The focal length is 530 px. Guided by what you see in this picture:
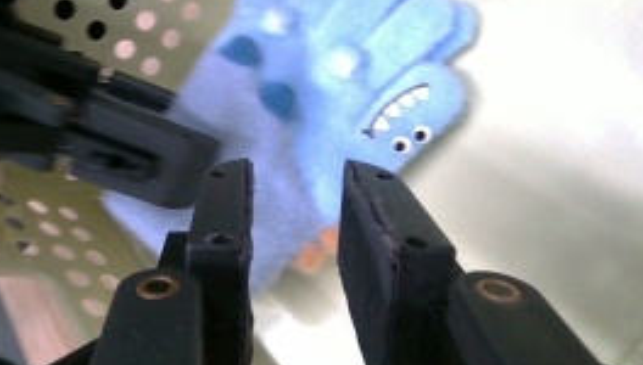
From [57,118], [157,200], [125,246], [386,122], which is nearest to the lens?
[57,118]

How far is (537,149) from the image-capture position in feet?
0.556

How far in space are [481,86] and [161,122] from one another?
10.5cm

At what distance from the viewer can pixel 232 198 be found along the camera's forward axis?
83 millimetres

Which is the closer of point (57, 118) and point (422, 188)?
point (57, 118)

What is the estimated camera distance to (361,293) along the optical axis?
85mm

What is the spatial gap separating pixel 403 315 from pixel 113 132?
0.100m

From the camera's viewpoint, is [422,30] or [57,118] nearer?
[57,118]

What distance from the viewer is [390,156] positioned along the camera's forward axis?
0.173 m

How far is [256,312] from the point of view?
0.630ft

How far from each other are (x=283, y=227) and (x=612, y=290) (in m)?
0.089

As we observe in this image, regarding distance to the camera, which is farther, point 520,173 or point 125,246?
point 125,246

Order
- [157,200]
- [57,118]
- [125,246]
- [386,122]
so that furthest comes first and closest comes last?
[125,246]
[386,122]
[157,200]
[57,118]

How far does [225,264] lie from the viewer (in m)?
0.068

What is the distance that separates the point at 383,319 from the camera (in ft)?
0.248

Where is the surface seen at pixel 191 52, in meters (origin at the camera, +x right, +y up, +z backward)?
(-0.060, 0.060, -0.237)

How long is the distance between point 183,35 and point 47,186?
3.48 inches

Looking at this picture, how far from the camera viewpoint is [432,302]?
0.244 feet

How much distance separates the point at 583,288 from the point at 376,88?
81 mm

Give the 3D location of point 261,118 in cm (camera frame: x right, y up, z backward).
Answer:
(-1.9, 2.1, -16.8)

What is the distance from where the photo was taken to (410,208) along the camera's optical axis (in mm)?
82

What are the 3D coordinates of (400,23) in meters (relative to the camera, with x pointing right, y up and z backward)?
(0.026, 0.054, -0.183)

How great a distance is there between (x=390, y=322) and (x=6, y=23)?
0.543ft
